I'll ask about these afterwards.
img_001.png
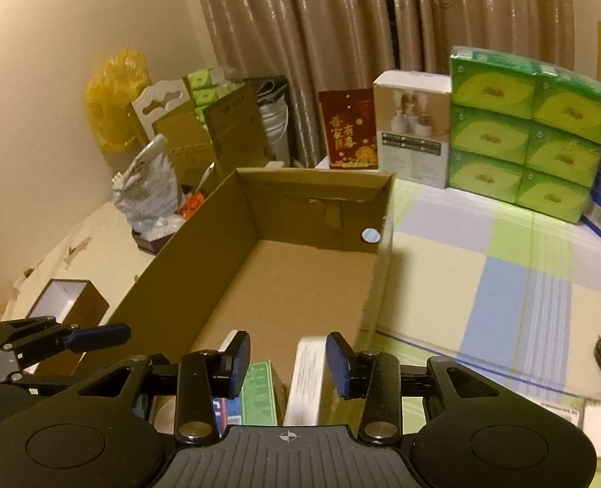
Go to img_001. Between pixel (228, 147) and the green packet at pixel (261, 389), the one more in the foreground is the green packet at pixel (261, 389).
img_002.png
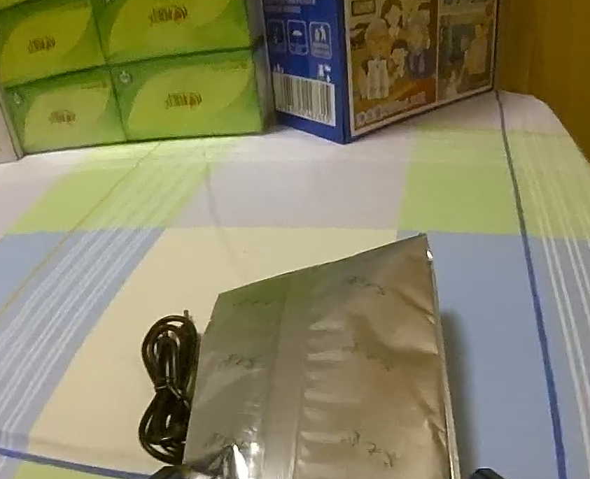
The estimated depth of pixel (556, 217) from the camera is 31.3 cm.
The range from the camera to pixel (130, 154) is 45.3 cm.
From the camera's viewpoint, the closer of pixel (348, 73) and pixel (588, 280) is pixel (588, 280).
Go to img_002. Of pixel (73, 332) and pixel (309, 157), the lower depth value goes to pixel (73, 332).
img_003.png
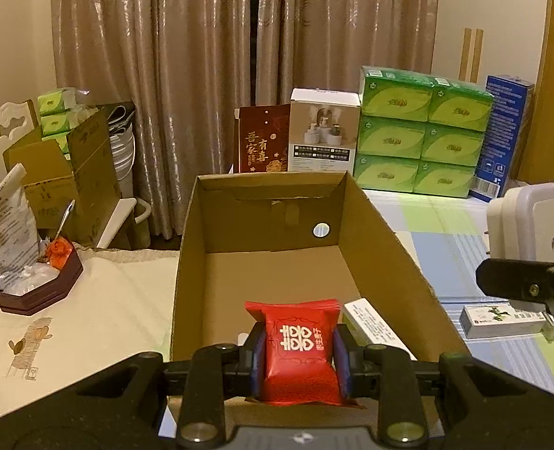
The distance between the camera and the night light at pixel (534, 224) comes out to 15.2 cm.
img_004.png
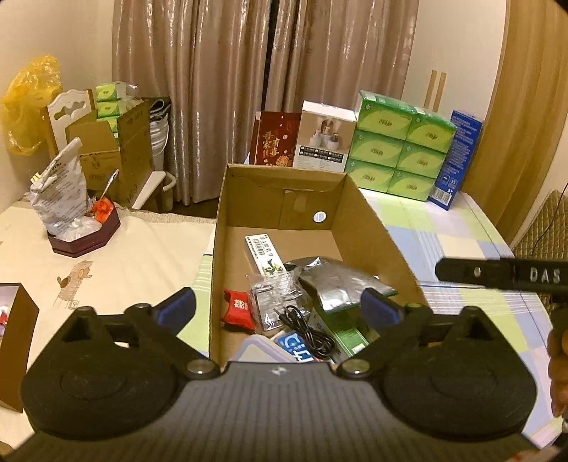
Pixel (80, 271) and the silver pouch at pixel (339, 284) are 79.3 cm apart.
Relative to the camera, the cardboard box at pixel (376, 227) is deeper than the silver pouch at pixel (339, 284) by 7.1 cm.
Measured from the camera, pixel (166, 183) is 150.0 cm away.
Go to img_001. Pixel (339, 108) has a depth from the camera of 51.5 cm.
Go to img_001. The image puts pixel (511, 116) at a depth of 36.5 cm.
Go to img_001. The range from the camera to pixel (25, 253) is 107.9 cm.
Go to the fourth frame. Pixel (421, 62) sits 105.5 cm from the camera.
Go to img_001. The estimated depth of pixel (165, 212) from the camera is 103.4 cm.
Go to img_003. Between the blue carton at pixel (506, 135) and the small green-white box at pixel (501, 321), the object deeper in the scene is the blue carton.
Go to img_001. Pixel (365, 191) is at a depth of 35.7 cm.
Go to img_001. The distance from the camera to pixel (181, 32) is 142.8 cm.
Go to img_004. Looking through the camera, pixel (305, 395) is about 5.0 cm away.
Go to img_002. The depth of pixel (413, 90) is 44.6 cm.
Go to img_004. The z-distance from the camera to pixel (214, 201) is 183.8 cm.
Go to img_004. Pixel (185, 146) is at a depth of 155.8 cm.
